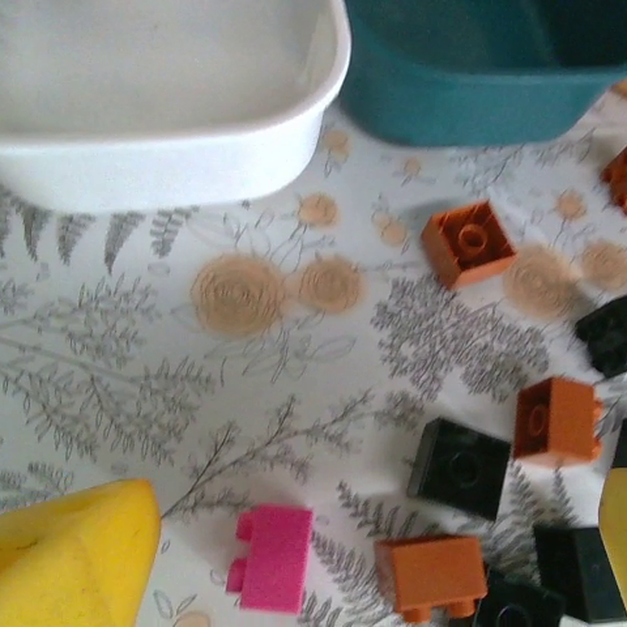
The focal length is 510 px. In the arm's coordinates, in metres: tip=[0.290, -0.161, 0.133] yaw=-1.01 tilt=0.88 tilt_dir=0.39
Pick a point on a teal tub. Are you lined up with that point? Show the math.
Teal tub: pixel (447, 72)
Spot straight below the gripper: (316, 520)
Error right in the image ≈ 0.040 m
Error up in the image ≈ 0.165 m
Image right, in the arm's axes = (cos(yaw), sin(yaw)) = (cos(-1.01), sin(-1.01)) = (0.532, -0.847)
Image up, in the arm's axes = (-sin(yaw), cos(yaw)) = (0.847, 0.532)
Move = error right · image right + error up · image up = 0.040 · (0.532, -0.847) + 0.165 · (0.847, 0.532) = (0.161, 0.054) m
New position = tip + move = (0.290, -0.161) + (0.161, 0.054) = (0.451, -0.107) m
Length of the move = √(0.161² + 0.054²) = 0.170 m
Lined up (within 0.02 m)? 0.170 ≥ 0.02, so no
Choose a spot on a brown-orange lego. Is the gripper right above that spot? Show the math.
Brown-orange lego: pixel (435, 571)
Spot straight below the gripper: (316, 520)
Error right in the image ≈ 0.038 m
Error up in the image ≈ -0.017 m
Image right, in the arm's axes = (cos(yaw), sin(yaw)) = (cos(-1.01), sin(-1.01)) = (0.532, -0.847)
Image up, in the arm's axes = (-sin(yaw), cos(yaw)) = (0.847, 0.532)
Move = error right · image right + error up · image up = 0.038 · (0.532, -0.847) + (-0.017) · (0.847, 0.532) = (0.006, -0.041) m
New position = tip + move = (0.290, -0.161) + (0.006, -0.041) = (0.296, -0.202) m
Length of the move = √(0.006² + (-0.041)²) = 0.041 m
Lined up (within 0.02 m)? 0.041 ≥ 0.02, so no
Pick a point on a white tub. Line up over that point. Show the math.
White tub: pixel (98, 105)
Spot straight below the gripper: (316, 520)
Error right in the image ≈ -0.112 m
Error up in the image ≈ 0.184 m
Image right, in the arm's axes = (cos(yaw), sin(yaw)) = (cos(-1.01), sin(-1.01)) = (0.532, -0.847)
Image up, in the arm's axes = (-sin(yaw), cos(yaw)) = (0.847, 0.532)
Move = error right · image right + error up · image up = -0.112 · (0.532, -0.847) + 0.184 · (0.847, 0.532) = (0.096, 0.193) m
New position = tip + move = (0.290, -0.161) + (0.096, 0.193) = (0.386, 0.032) m
Length of the move = √(0.096² + 0.193²) = 0.216 m
Lined up before moving (within 0.02 m)? 0.216 ≥ 0.02, so no
